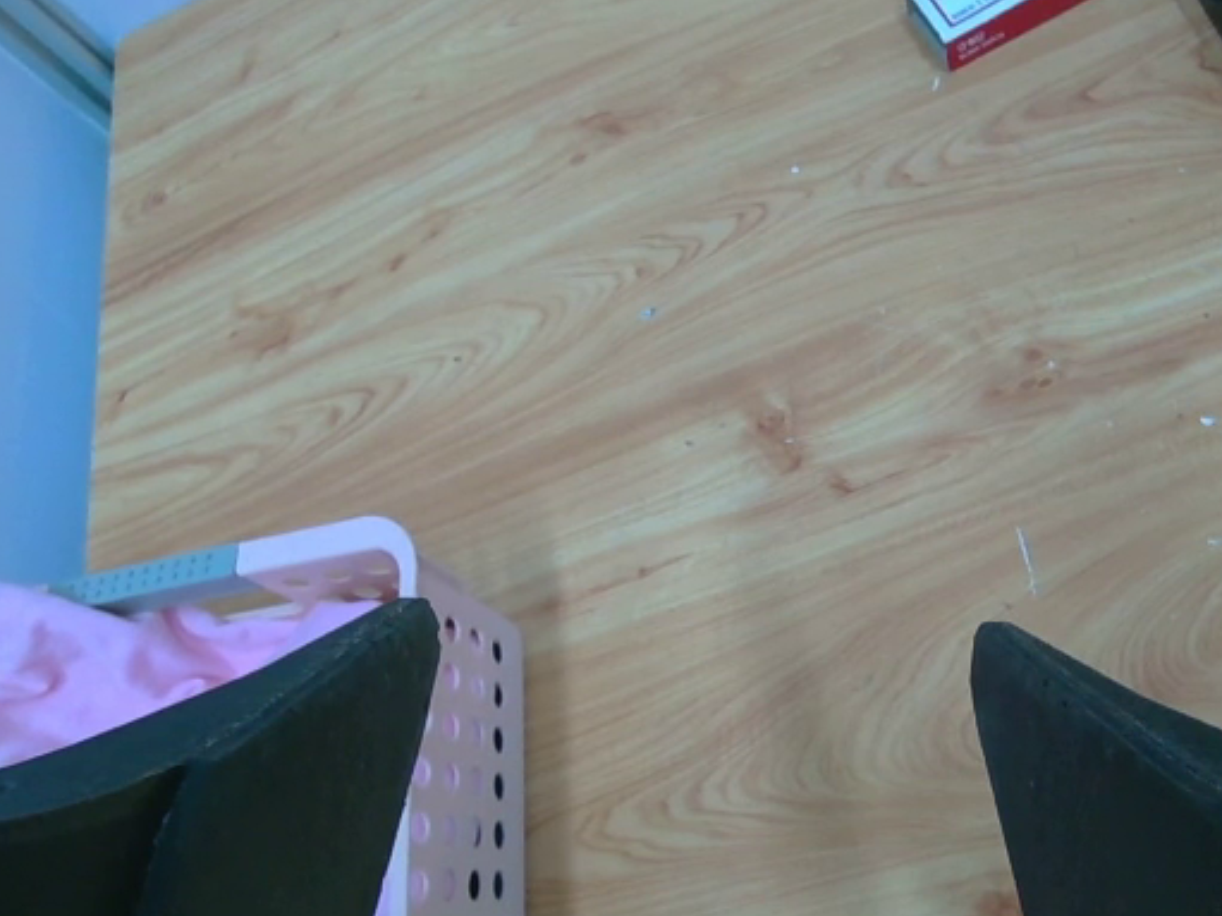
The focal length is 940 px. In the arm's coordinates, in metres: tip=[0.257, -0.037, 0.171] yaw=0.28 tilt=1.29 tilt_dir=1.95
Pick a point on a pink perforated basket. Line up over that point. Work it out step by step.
Pink perforated basket: at (453, 895)
Going straight down, the gripper lands at: (871, 767)
Gap right in the picture ≈ -0.109 m
Gap up in the picture ≈ -0.040 m
Picture right, in the arm's axes = (cos(yaw), sin(yaw)) = (cos(0.28), sin(0.28)) = (0.961, 0.276)
Picture up, in the arm's axes = (-sin(yaw), cos(yaw)) = (-0.276, 0.961)
Move = gap right · picture right + gap up · picture up = -0.109 · (0.961, 0.276) + (-0.040) · (-0.276, 0.961) = (-0.094, -0.069) m
New position = tip + move = (0.257, -0.037) + (-0.094, -0.069) = (0.163, -0.106) m
Length of the move = √((-0.094)² + (-0.069)²) = 0.117 m
Lined up already (within 0.02 m)? 0.117 ≥ 0.02, so no
